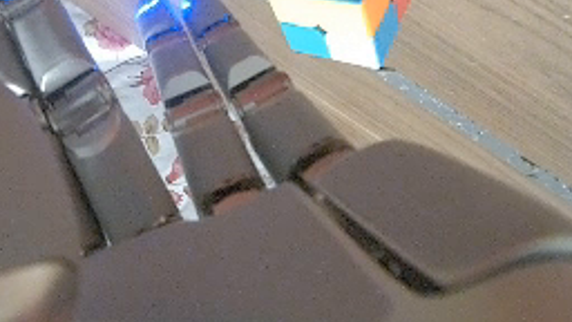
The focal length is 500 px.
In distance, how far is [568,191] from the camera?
0.407 meters

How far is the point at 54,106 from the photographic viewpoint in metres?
0.118

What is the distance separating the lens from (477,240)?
71 millimetres

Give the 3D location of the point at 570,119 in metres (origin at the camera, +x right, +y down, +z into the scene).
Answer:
(0.149, -0.024, 0.333)

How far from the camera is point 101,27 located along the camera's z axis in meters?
0.547

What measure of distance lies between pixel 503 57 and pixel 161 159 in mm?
355

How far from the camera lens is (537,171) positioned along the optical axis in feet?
1.319

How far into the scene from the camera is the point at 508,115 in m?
0.355

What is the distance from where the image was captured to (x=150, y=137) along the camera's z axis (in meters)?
0.552

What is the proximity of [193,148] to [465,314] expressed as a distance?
0.069 metres

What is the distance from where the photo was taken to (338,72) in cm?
39.9

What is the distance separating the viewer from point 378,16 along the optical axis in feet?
0.803

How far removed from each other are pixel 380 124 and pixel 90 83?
13.56 inches

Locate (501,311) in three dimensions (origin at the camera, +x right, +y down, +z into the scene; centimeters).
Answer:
(2.1, 1.4, 6.4)

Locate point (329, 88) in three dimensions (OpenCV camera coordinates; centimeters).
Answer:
(3.0, -5.6, 43.0)
